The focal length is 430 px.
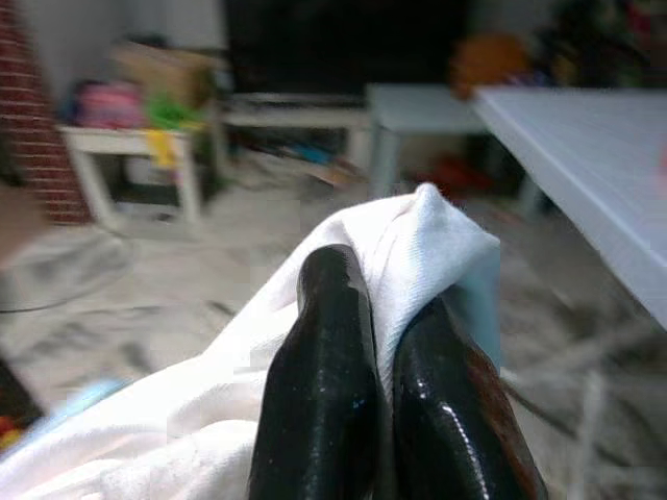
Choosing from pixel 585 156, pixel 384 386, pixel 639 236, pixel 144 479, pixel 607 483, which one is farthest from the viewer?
pixel 607 483

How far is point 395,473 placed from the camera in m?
0.062

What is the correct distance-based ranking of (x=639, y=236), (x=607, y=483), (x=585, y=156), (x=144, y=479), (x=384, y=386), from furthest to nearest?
(x=607, y=483)
(x=585, y=156)
(x=639, y=236)
(x=144, y=479)
(x=384, y=386)

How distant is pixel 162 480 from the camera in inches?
3.18

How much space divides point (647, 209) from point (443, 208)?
0.508 m

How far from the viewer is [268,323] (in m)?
0.111

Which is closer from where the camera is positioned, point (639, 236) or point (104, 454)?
point (104, 454)

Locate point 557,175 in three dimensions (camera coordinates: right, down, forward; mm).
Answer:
(309, -105, 585)

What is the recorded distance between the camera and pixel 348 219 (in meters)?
0.103

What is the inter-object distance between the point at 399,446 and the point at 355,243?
4.3cm

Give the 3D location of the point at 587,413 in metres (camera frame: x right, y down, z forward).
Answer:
(0.622, 0.401, 1.037)

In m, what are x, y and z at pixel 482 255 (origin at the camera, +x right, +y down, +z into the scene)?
(0.029, 0.001, 0.083)

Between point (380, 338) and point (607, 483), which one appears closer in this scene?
point (380, 338)

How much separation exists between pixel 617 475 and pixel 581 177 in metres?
0.743

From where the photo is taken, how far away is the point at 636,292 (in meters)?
0.429

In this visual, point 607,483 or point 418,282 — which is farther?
point 607,483

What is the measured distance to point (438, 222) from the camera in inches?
3.25

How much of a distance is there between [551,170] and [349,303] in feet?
2.071

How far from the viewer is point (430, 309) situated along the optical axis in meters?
0.066

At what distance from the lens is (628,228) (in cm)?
44.0

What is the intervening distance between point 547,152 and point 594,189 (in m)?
0.127

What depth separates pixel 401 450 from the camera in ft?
0.196

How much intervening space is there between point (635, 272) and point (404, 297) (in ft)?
1.533
